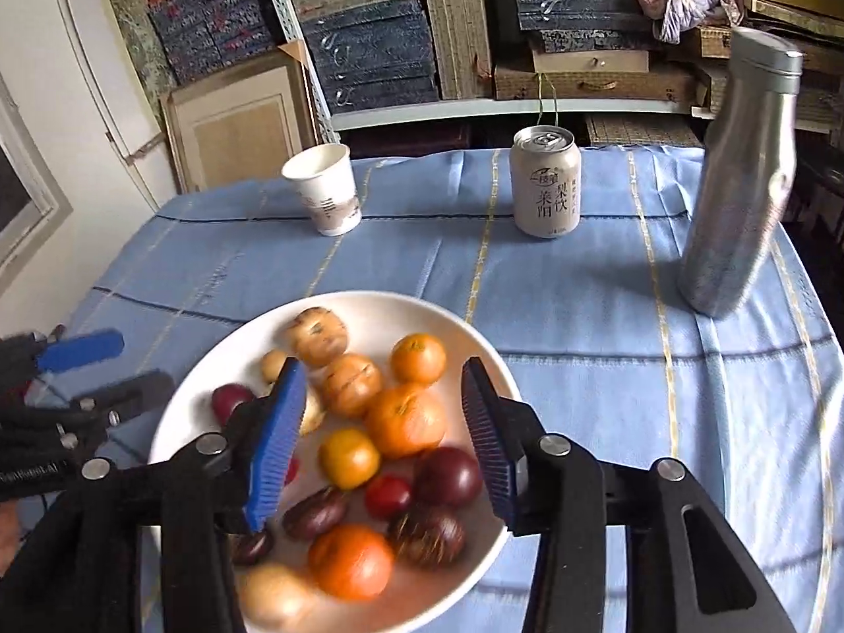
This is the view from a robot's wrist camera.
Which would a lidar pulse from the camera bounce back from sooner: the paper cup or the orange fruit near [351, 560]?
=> The orange fruit
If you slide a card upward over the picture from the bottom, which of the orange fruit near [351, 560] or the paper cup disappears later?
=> The paper cup
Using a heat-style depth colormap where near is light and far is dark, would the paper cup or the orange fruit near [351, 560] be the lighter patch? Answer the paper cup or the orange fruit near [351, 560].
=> The orange fruit
